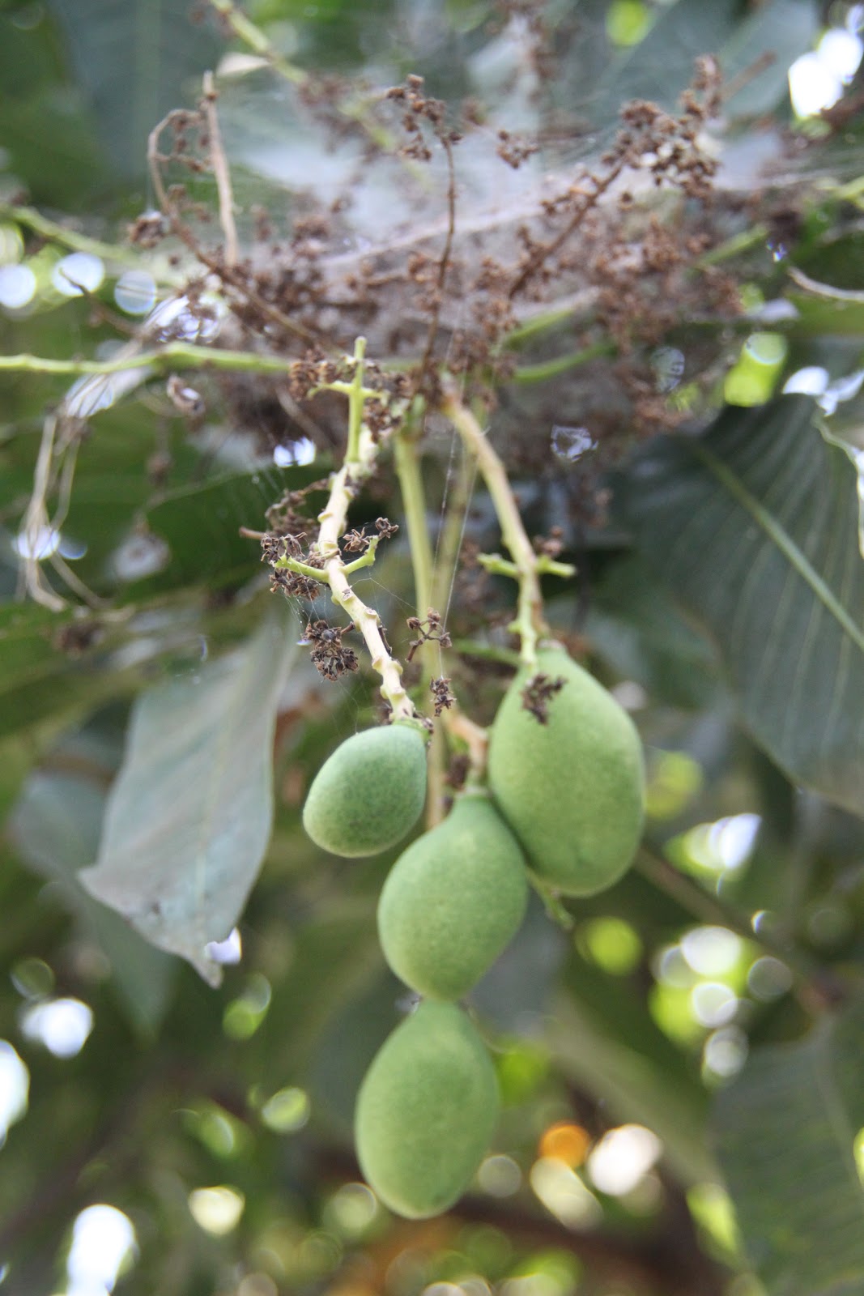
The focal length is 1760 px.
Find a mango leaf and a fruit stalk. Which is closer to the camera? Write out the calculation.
Mango leaf: at (194, 799), depth ≈ 54.2 cm
Fruit stalk: at (337, 526), depth ≈ 38.6 cm
Comparison: 38.6 < 54.2
Closer: fruit stalk
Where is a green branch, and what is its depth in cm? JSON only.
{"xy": [511, 531], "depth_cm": 46.7}
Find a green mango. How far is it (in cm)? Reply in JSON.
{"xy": [569, 778], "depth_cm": 44.2}
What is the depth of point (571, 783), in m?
0.442
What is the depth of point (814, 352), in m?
0.619
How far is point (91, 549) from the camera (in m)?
0.711
